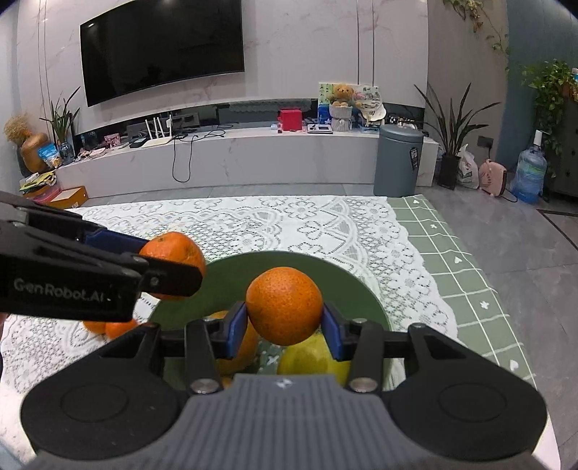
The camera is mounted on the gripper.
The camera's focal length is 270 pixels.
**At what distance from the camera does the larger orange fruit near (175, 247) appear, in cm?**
15.7 centimetres

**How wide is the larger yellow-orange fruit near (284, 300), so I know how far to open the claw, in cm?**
3.9 centimetres

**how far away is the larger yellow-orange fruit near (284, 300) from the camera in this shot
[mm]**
130 millimetres

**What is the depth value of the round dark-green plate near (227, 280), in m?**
0.272 metres

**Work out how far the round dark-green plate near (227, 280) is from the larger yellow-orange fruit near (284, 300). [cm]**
15.4 centimetres

